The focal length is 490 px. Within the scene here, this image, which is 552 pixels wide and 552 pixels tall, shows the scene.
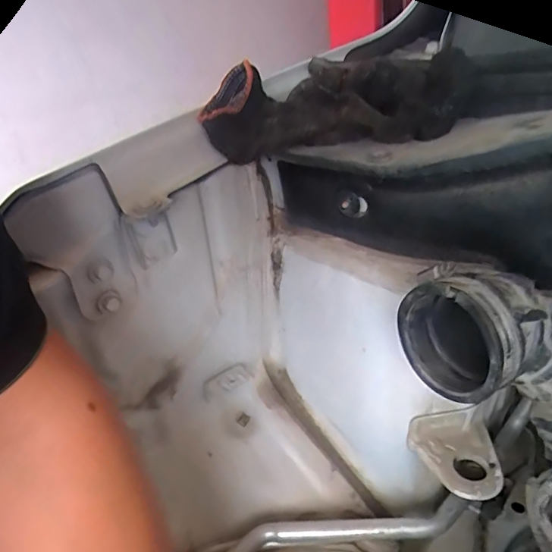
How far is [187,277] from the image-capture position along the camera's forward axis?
0.410 metres

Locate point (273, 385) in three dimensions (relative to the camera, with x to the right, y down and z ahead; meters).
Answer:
(-0.003, 0.111, 0.495)

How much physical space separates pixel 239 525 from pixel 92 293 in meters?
0.245

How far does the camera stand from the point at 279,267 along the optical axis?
0.463m

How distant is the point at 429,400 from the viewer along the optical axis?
0.414 metres

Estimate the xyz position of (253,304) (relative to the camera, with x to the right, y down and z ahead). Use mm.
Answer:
(-21, 27, 465)

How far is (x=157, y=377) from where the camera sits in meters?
0.413

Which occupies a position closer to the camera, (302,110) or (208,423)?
(302,110)

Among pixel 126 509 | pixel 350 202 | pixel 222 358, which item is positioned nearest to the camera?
pixel 126 509

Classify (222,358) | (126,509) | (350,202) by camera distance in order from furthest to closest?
(222,358)
(350,202)
(126,509)

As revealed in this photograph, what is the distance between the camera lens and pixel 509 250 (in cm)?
35.1

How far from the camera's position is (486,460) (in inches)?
16.17

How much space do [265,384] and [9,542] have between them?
0.297 m

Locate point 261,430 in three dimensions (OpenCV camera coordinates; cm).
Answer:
(-1.4, 15.0, 47.5)

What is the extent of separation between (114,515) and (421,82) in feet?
1.059

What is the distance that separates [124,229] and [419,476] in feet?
1.108

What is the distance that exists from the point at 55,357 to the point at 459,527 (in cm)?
45.2

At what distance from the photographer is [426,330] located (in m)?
0.314

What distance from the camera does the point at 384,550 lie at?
439 millimetres

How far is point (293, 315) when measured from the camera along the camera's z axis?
18.42 inches

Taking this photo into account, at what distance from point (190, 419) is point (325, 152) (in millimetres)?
264

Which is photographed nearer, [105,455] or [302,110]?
[105,455]
